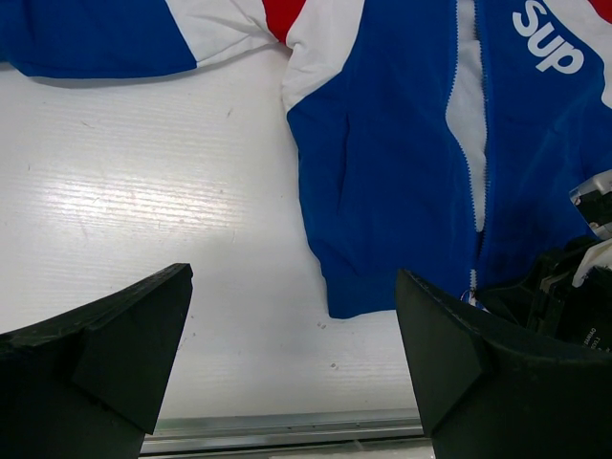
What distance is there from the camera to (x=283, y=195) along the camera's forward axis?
13.54 inches

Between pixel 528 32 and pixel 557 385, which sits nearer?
pixel 557 385

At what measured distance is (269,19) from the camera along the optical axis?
314 mm

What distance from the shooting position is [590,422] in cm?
5.1

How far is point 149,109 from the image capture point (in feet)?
1.038

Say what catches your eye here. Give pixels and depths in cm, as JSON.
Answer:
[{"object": "jacket", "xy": [382, 172], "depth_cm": 35.4}]

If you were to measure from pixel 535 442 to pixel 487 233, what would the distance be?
34.7 cm

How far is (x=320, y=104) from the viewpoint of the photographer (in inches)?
13.03

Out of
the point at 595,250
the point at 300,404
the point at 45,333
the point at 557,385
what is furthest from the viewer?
the point at 300,404

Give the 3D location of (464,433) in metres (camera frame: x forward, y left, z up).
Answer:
(0.084, -0.036, -0.045)

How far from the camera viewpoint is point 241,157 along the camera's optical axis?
1.099 ft

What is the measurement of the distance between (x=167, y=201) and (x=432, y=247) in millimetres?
250

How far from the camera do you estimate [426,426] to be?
111 mm

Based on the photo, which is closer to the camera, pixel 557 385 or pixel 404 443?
pixel 557 385

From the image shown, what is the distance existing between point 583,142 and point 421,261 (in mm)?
232

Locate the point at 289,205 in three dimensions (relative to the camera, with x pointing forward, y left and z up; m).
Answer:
(0.345, 0.015, 0.026)

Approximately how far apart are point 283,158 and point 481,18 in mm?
257

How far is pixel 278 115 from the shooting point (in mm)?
343
